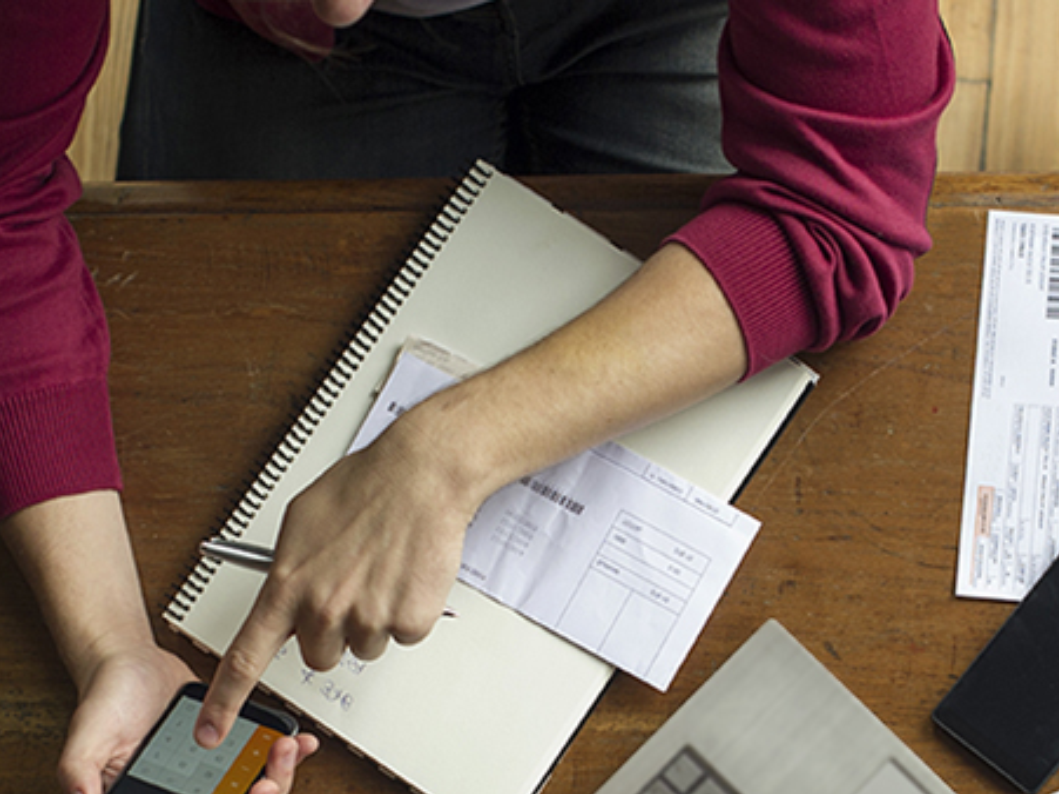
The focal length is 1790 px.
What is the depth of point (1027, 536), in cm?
95.2
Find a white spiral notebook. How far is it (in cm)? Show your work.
Location: (487, 654)
Endpoints: (393, 776), (557, 210)
Span in the image = √((557 − 393)² + (776 − 210)²) = 589 px
Real span ≈ 31.8 cm
Depth = focal length × real span / span in the image = 1790 × 31.8 / 589 = 96.6 cm
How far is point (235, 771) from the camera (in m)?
0.902
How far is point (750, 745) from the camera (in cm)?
75.9
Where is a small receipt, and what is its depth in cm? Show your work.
Location: (592, 539)
Endpoints: (376, 402), (710, 614)
Span in the image = √((710 − 376)² + (614 − 402)²) = 396 px
Real span ≈ 21.3 cm
Depth = focal length × real span / span in the image = 1790 × 21.3 / 396 = 96.3 cm
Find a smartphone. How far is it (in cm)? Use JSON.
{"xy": [1057, 661], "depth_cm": 93.6}
